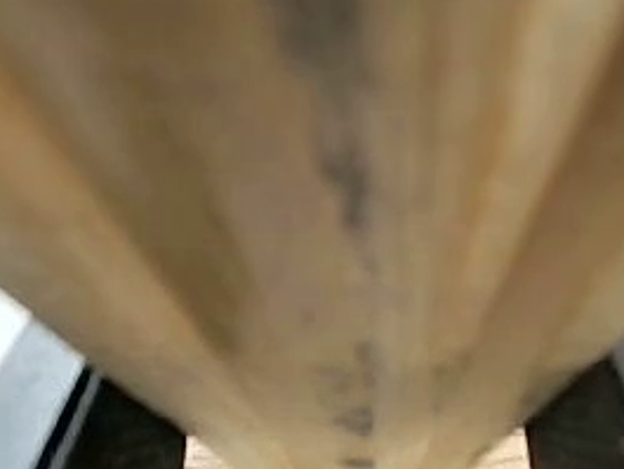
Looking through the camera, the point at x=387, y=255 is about 5cm away.
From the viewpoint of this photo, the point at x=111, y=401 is 7cm away.
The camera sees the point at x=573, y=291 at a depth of 6cm.
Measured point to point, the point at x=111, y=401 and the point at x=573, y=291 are 4cm apart.
